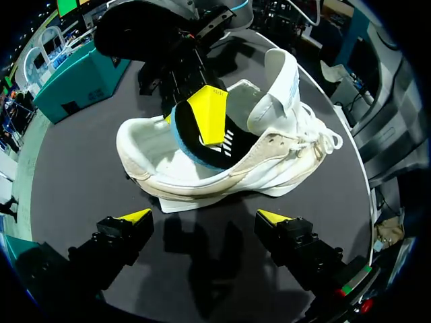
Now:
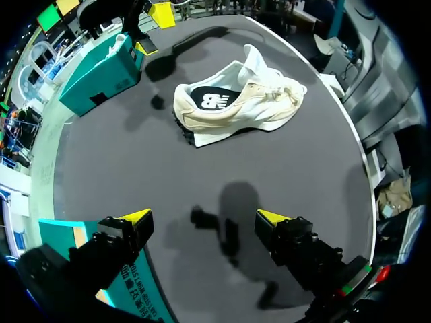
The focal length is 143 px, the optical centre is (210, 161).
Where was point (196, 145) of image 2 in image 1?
[164, 210]
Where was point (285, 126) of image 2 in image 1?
[299, 188]
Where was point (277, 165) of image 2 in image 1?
hidden
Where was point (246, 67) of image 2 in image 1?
[272, 97]
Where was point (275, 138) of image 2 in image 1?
[283, 207]
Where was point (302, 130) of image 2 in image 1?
[318, 191]
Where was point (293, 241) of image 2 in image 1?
on the gripper
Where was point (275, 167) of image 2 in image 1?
hidden
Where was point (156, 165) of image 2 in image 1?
hidden
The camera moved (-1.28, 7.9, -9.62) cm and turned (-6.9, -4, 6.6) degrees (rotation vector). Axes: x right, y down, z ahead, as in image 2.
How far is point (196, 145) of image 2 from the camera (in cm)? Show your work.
Same point in image 1: (164, 210)
Lens distortion: too large to triangulate
Depth ≈ 27.3 cm
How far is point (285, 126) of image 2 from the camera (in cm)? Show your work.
Same point in image 1: (299, 188)
Lens distortion: too large to triangulate
Depth ≈ 27.9 cm
